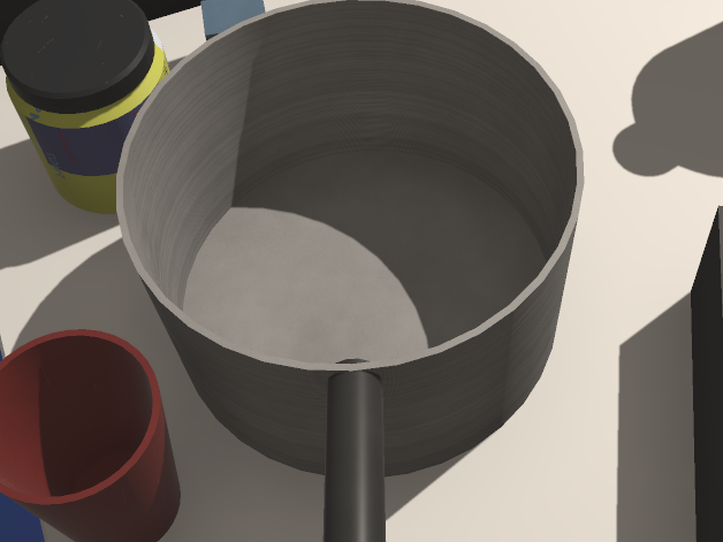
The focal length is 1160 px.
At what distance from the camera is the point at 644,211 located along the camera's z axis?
61.2 centimetres

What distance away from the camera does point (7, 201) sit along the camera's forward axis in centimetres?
64.5

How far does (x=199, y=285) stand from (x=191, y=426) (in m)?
0.08

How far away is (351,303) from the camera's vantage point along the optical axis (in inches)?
23.22

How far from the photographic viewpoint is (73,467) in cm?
54.3

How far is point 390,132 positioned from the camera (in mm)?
627

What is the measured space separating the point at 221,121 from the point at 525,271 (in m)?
0.17

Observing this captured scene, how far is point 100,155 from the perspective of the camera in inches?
23.09

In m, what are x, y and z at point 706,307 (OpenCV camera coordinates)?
(0.160, 0.017, 0.533)

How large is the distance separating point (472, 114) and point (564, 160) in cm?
8.3

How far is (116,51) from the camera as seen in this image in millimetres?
566

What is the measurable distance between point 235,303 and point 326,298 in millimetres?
46

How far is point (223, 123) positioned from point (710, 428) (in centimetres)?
27.5

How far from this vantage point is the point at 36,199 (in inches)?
25.38

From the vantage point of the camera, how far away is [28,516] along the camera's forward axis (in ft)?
5.04

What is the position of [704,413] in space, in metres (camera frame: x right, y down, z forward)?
(0.155, 0.065, 0.519)

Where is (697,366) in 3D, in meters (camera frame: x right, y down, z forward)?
(0.160, 0.046, 0.547)
